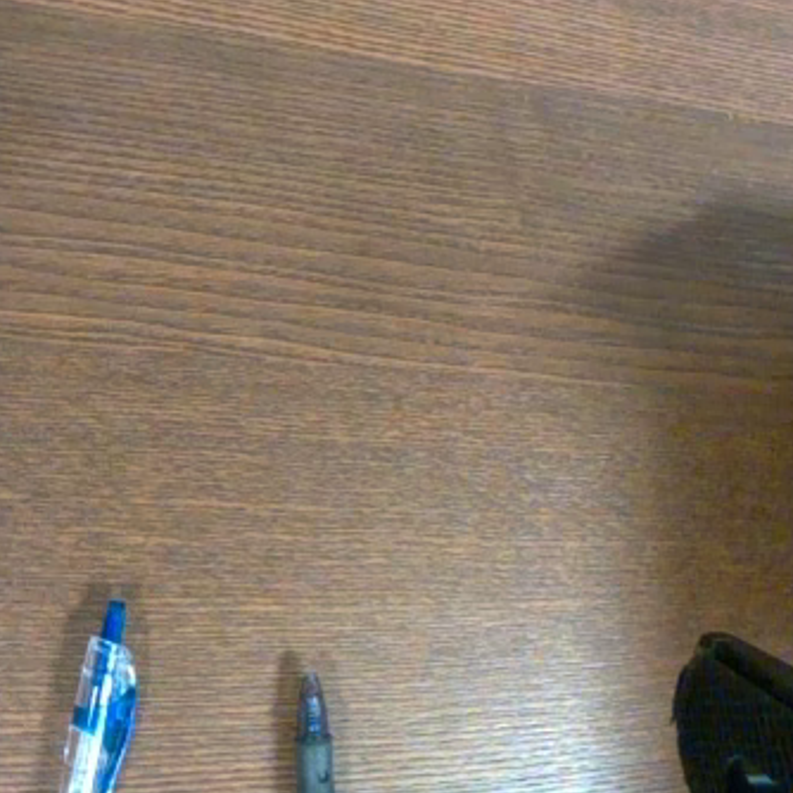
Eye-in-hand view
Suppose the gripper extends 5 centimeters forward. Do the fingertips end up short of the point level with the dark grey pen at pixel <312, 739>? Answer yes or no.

yes

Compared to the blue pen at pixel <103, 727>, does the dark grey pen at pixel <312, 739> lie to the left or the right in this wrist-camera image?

right

